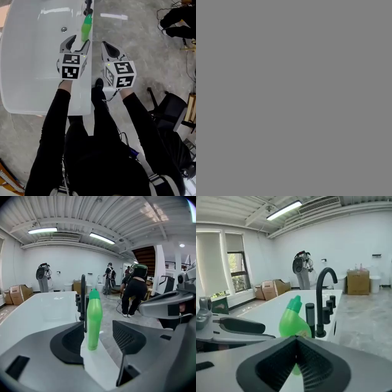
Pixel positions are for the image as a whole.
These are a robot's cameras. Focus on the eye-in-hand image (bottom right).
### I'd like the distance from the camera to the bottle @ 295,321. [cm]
18.7cm

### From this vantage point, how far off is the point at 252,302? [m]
3.106m

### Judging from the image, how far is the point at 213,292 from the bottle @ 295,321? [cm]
316.7cm

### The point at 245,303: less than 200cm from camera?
nope

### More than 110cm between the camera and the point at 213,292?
yep

